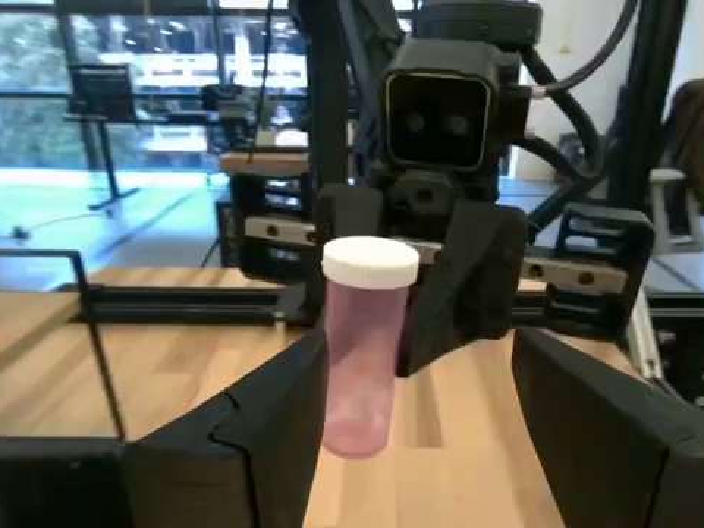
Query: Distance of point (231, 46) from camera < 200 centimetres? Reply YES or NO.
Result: NO
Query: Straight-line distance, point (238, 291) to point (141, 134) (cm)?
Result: I'd say 410.9 centimetres.
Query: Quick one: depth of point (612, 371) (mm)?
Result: Depth: 79 millimetres.
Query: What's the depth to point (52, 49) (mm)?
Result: Maybe 4092 millimetres.
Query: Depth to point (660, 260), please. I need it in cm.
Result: It's roughly 280.7 centimetres from the lens.
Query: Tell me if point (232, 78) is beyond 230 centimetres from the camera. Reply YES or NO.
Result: YES
